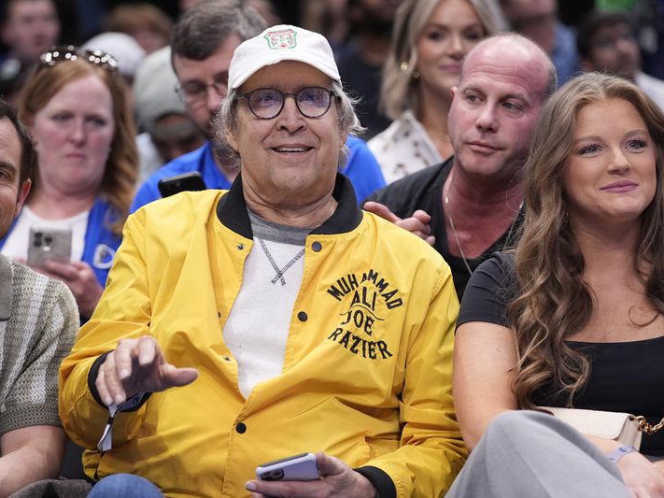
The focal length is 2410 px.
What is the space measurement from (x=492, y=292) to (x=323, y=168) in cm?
60

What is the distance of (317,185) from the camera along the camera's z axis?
6.94 m

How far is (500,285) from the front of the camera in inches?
270

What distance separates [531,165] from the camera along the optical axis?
711 cm

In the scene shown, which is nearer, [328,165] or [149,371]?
[149,371]

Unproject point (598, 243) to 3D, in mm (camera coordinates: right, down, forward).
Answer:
(778, -16, 7049)

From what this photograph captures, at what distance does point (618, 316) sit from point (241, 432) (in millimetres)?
1175

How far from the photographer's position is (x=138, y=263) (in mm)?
6698

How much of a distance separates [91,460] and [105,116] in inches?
138

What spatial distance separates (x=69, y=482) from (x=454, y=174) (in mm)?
2447

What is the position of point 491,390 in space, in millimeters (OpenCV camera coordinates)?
(427, 377, 6450)

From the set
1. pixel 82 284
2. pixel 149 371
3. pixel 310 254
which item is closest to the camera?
pixel 149 371

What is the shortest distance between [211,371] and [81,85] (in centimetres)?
360

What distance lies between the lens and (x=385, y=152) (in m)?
10.3

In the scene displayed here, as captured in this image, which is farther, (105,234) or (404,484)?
(105,234)

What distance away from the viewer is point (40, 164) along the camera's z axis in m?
9.92

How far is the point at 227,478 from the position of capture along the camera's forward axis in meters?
6.31

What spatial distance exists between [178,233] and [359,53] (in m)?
6.16

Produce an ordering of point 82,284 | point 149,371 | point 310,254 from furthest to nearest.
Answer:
1. point 82,284
2. point 310,254
3. point 149,371

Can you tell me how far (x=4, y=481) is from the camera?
20.7ft

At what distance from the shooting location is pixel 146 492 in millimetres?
5800

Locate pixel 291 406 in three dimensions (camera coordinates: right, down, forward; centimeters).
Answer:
(-11, 42, 646)
